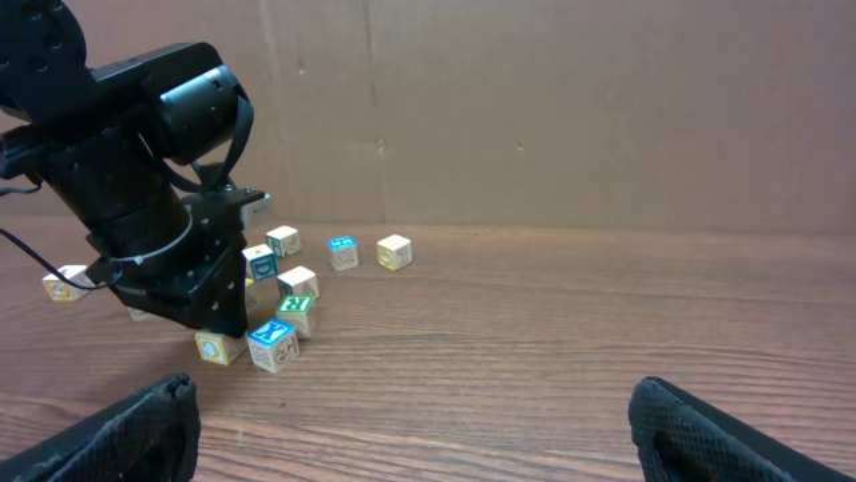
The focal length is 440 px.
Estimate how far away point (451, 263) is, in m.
0.535
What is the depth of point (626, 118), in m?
0.542
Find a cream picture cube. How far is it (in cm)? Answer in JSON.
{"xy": [55, 289], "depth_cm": 48.5}
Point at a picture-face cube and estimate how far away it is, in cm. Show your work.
Position in the image: (262, 268)
Edge pixels: (257, 245), (264, 278)
Size in the image = √((264 − 257)² + (278 − 245)²) = 34 px
Actual size ≈ 4.0 cm
Distance from the camera = focal length × actual size / size in the image = 440 × 4.0 / 34 = 51.8 cm
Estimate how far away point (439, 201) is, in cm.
62.7
